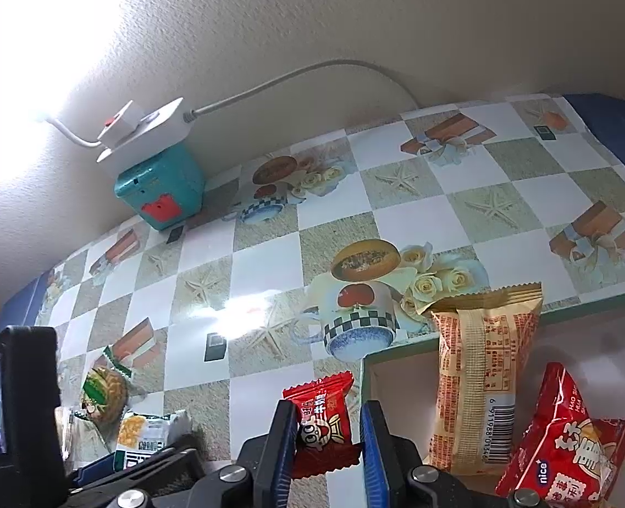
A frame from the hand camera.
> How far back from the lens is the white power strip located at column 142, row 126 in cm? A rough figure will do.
30 cm.
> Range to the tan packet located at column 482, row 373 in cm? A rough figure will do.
13 cm.
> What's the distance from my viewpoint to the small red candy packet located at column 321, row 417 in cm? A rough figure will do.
10 cm.
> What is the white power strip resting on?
A teal box
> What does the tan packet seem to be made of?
It seems to be made of thin plastic film.
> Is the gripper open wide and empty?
No, a red packet is between its fingers.
